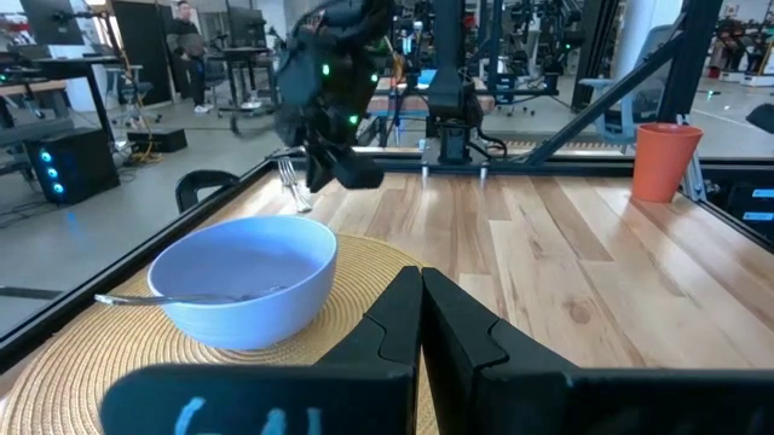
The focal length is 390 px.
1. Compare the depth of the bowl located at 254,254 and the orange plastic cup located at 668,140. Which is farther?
The orange plastic cup
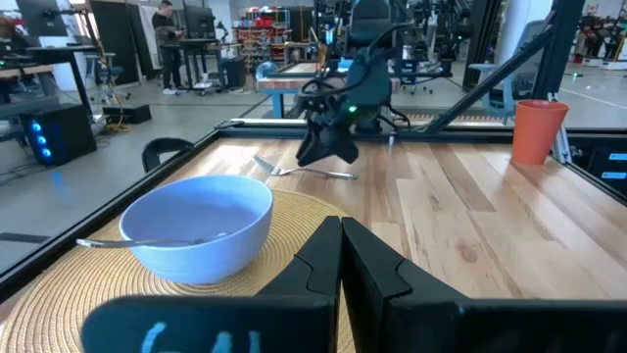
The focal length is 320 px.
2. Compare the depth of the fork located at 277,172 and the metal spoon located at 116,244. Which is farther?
The fork
